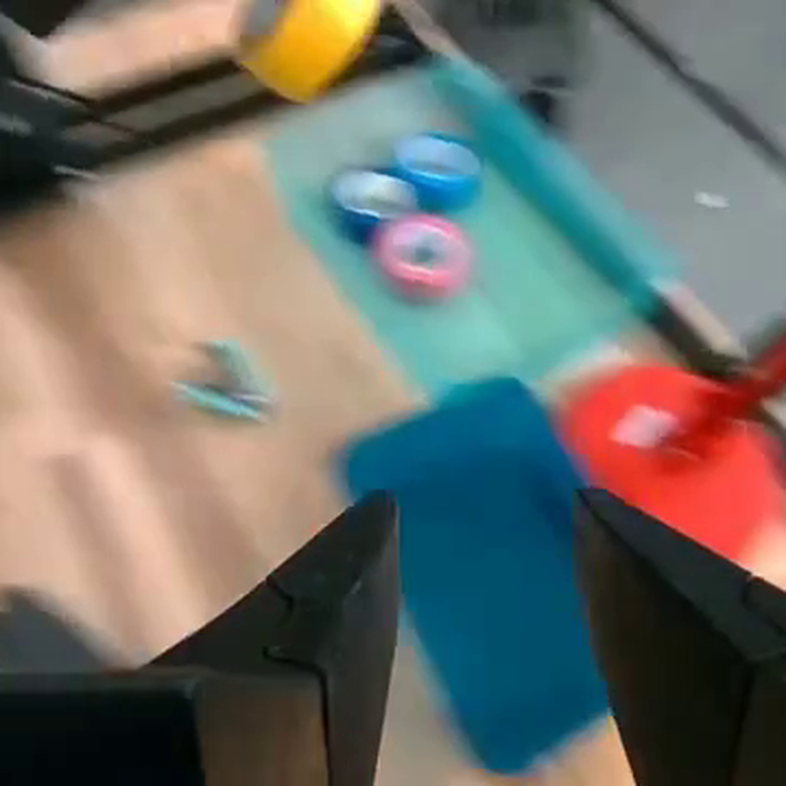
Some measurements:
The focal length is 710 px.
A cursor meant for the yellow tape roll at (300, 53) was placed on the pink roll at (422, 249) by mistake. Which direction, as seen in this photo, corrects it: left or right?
Left.
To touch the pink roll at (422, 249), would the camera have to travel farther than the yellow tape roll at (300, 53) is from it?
Yes.
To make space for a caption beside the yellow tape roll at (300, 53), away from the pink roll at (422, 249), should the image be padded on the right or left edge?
Left.
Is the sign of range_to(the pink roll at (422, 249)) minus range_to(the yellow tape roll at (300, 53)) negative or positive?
Positive.
